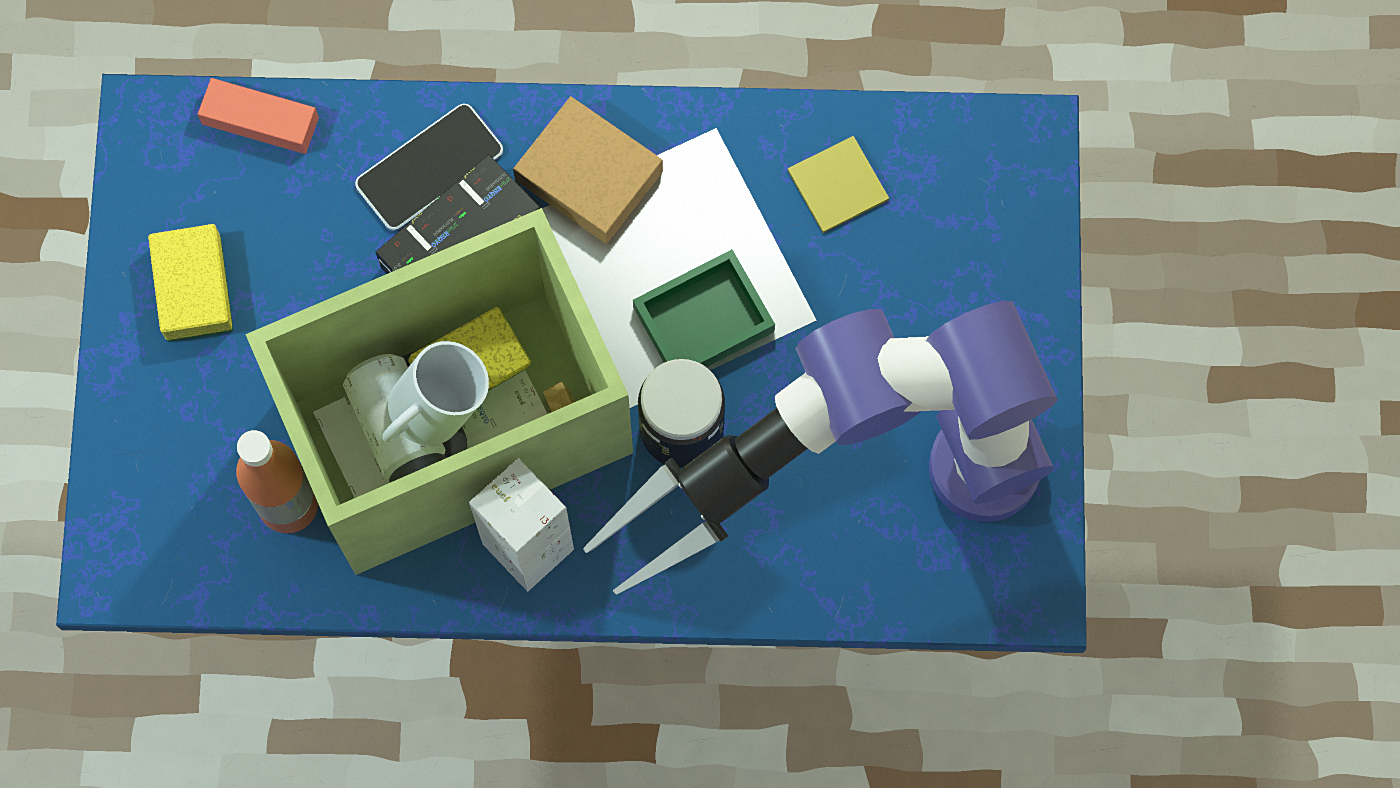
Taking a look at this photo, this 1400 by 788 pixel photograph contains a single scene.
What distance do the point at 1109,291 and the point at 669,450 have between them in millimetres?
1254

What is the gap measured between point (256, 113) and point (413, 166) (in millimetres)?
168

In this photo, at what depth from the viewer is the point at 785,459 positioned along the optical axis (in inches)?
97.68

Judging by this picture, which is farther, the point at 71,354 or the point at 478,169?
the point at 71,354

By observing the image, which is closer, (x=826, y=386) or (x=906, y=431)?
(x=826, y=386)

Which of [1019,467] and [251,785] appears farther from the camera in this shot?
[251,785]

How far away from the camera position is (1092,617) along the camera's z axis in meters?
3.726

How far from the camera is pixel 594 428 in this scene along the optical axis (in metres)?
2.671

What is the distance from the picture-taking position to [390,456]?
8.891ft

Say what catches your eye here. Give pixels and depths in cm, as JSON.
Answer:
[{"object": "mug", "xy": [436, 394], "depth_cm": 273.1}, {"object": "sponge", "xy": [190, 283], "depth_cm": 283.1}]

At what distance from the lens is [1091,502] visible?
376.7 cm

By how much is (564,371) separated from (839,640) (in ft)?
1.267

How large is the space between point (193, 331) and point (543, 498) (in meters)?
0.449

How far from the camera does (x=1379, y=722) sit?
3.690 meters

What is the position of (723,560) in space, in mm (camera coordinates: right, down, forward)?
(23, 165, 2796)

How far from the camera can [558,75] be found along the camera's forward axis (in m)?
3.926

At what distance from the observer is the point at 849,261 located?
2.879 m

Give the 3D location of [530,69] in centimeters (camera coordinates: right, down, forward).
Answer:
(-23.5, -45.1, 392.8)
